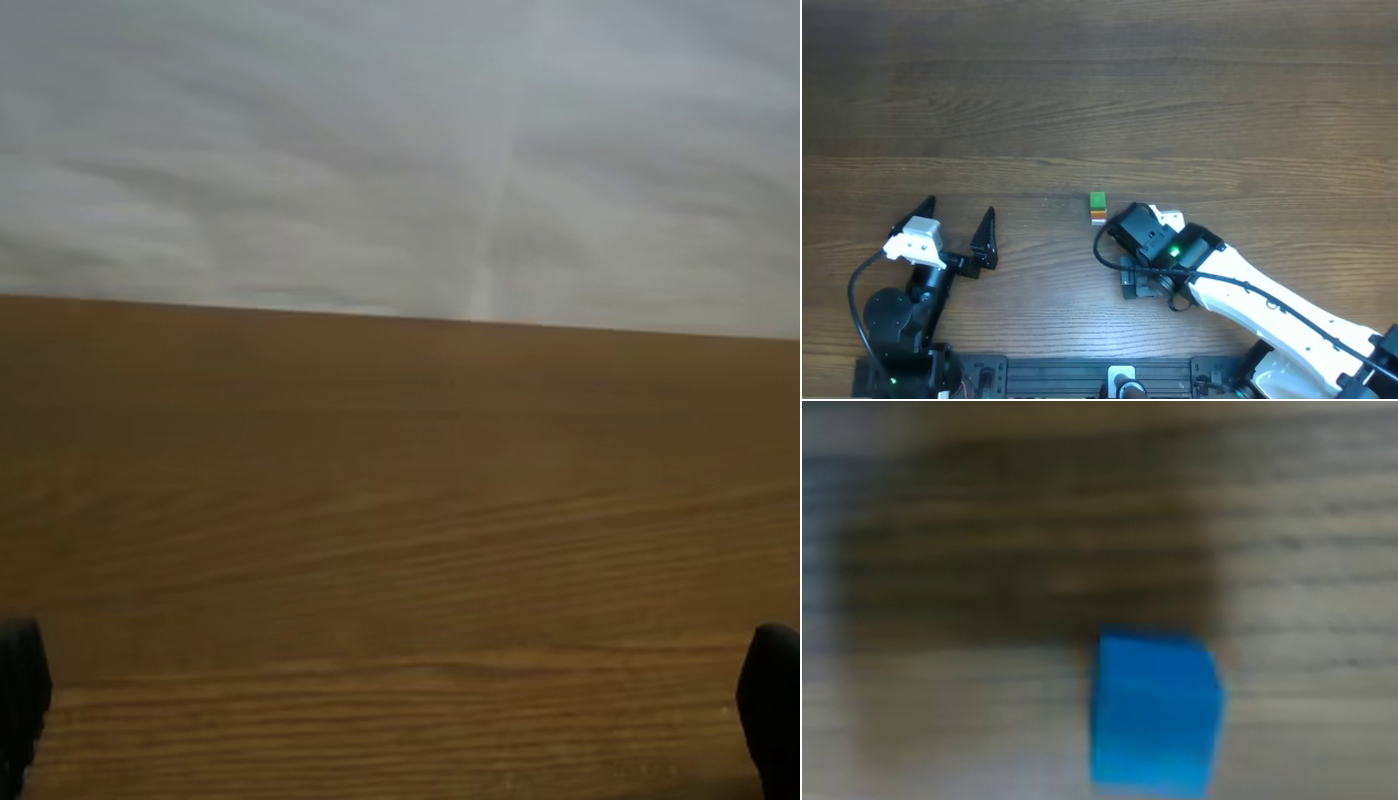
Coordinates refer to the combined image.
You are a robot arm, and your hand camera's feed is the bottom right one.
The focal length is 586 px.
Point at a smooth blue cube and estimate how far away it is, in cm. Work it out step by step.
Pixel: (1154, 714)
Edges: (1092, 708), (1220, 720)
Apparent size = sqrt((1220 - 1092)^2 + (720 - 708)^2) = 129 px
Actual size: about 2.8 cm
Distance = focal length * actual size / apparent size = 586 * 2.8 / 129 = 12.7 cm
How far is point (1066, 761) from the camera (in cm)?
16.0
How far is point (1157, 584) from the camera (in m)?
0.142
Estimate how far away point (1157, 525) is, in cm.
13.7
